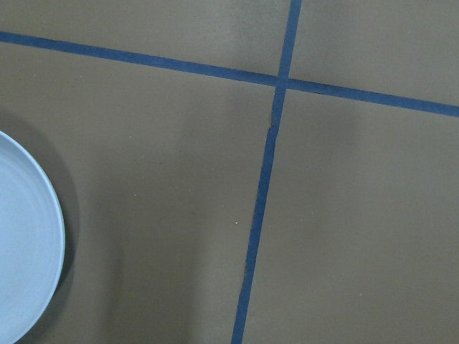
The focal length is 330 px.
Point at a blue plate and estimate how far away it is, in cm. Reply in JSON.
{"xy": [25, 244], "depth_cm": 31.8}
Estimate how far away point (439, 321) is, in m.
0.319
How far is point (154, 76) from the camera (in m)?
0.319
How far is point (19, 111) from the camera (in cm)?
32.1
